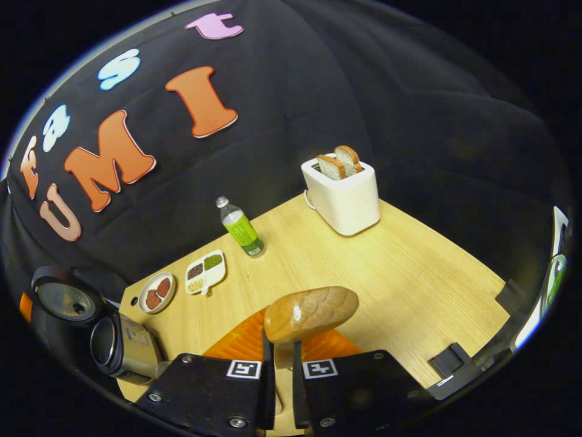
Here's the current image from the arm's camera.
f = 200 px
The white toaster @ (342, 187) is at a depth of 38.2 cm.
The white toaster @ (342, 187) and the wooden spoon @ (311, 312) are 33.5 cm apart.
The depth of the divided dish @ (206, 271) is 54.4 cm.
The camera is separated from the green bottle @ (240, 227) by 47.1 cm.
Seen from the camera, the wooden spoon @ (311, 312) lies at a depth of 8.3 cm.
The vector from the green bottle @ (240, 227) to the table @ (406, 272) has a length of 39.4 cm.
